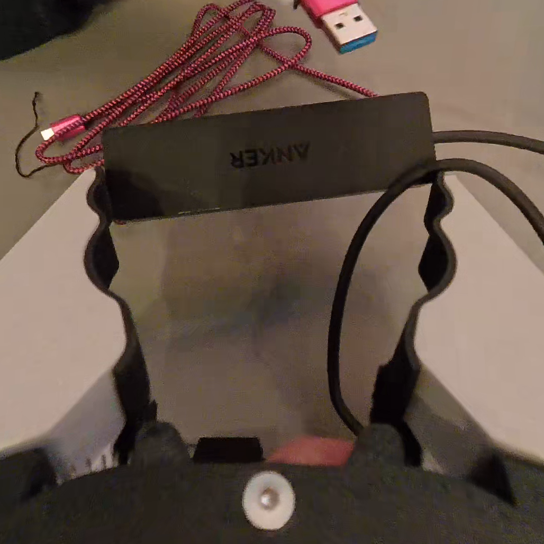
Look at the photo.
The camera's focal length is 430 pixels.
In three-dimensional space, how far apart are the spot at pixel (415,365) and the spot at pixel (397,26)?
(1) 24 cm (2) 11 cm (3) 5 cm (4) 2 cm
(1)
What's the range from the camera to the spot at pixel (169,105)?
(1) 49 cm (2) 24 cm (3) 17 cm (4) 34 cm
(2)
Tell me the distance from the viewpoint to the spot at pixel (100,184).
(1) 12 cm (2) 4 cm (3) 7 cm
(1)
How far back is the spot at pixel (245,446) relative to the spot at pixel (351,163), as seen by the camera?
(1) 8 cm (2) 4 cm
(2)
Determine the additional camera distance of the spot at pixel (147,243) over the spot at pixel (415,365).
(1) 29 cm (2) 14 cm
(2)
What's the distance to the spot at pixel (397,26) from the camera position?
(1) 12 cm (2) 45 cm (3) 24 cm
(3)
Report the point-to-point distance between the spot at pixel (147,243) and the spot at pixel (351,163).
(1) 20 cm (2) 12 cm (3) 7 cm (4) 5 cm
(2)
